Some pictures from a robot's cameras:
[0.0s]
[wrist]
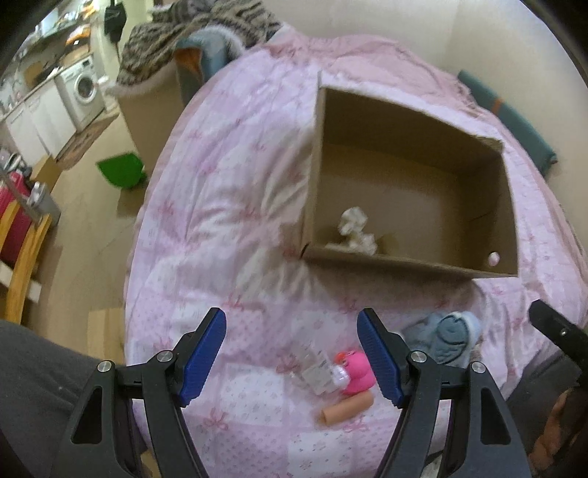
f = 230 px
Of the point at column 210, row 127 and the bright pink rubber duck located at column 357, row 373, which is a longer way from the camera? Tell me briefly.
The point at column 210, row 127.
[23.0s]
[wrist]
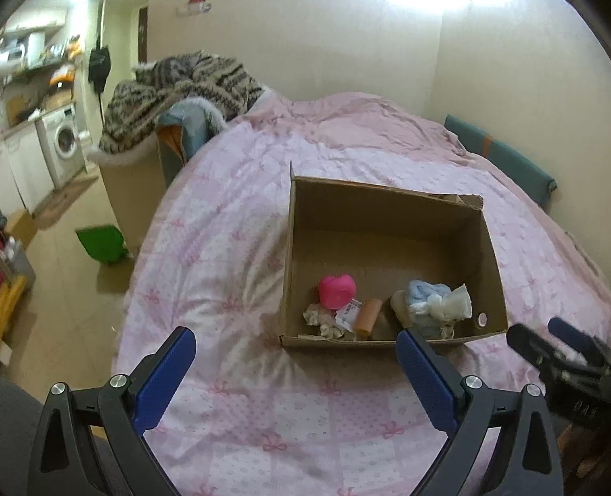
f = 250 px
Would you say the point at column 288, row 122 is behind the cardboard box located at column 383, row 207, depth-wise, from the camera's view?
Yes.
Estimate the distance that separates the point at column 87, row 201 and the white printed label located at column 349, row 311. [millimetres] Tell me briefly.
roughly 2136 mm
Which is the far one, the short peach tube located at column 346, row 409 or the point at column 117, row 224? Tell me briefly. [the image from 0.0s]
The point at column 117, row 224, by depth.
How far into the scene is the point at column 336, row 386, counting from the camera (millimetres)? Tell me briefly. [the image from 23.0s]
That's 249 mm.
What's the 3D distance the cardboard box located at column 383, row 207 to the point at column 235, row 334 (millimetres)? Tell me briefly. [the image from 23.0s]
252 mm
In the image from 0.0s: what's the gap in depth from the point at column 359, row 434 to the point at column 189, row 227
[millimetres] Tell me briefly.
It's 129 mm deeper.
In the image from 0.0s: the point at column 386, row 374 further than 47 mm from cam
Yes.
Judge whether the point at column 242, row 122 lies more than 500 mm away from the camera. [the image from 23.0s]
Yes.
